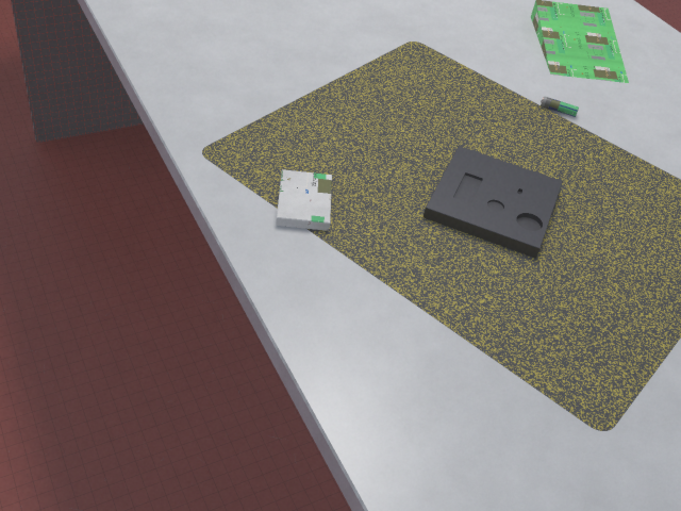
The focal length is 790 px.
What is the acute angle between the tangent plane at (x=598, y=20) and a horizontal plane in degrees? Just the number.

10

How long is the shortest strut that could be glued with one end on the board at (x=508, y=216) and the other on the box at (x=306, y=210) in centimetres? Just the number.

10.6

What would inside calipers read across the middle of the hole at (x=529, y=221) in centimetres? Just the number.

3.0

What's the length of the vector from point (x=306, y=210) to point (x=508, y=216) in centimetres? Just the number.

22.8

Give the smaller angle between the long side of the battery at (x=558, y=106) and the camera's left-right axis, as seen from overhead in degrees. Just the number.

23

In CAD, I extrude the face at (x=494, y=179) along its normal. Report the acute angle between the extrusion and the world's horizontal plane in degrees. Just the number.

90

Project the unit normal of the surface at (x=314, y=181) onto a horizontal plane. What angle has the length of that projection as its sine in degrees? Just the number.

0

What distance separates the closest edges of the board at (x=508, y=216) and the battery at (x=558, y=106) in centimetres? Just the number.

17.0

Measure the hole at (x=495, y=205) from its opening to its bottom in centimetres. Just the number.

0.3

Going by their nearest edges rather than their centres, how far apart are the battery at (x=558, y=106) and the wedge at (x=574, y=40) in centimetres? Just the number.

8.5

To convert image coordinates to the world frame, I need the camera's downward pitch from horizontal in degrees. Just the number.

44

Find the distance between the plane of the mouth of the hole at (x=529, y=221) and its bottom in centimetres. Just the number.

0.7

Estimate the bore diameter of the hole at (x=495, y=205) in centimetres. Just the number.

2.0

